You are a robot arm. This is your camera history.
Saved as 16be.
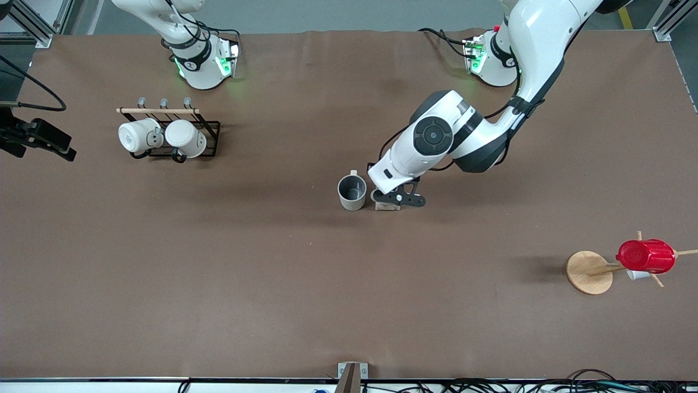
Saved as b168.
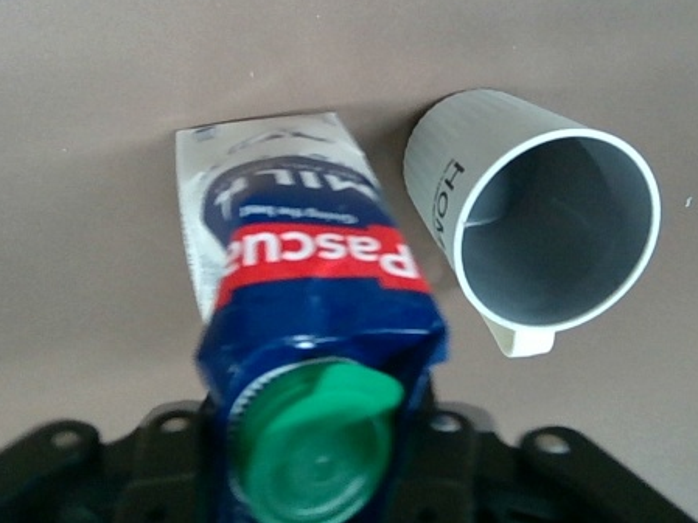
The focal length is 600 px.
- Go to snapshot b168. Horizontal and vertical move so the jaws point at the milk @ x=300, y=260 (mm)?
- 5 mm left, 45 mm up
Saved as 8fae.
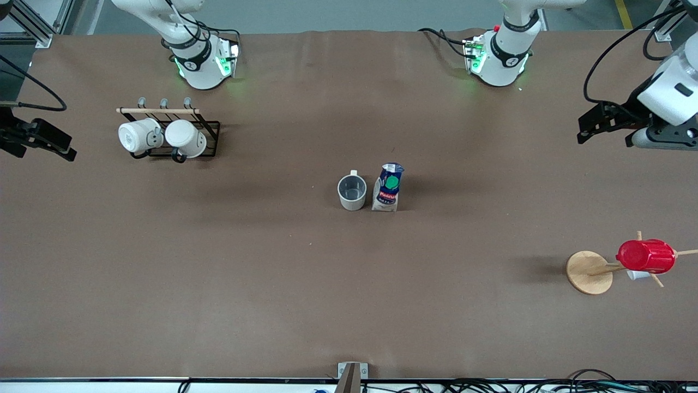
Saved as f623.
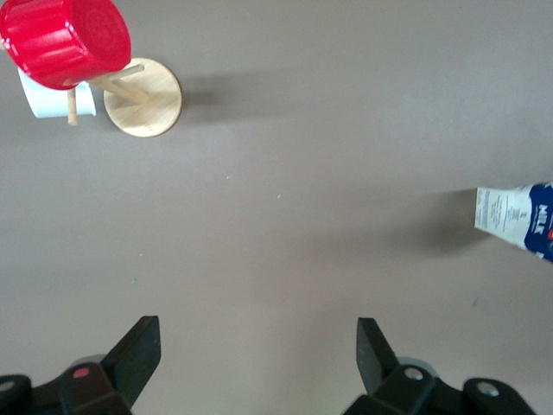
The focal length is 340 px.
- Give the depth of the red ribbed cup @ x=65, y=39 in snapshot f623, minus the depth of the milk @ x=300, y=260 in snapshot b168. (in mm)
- 131 mm
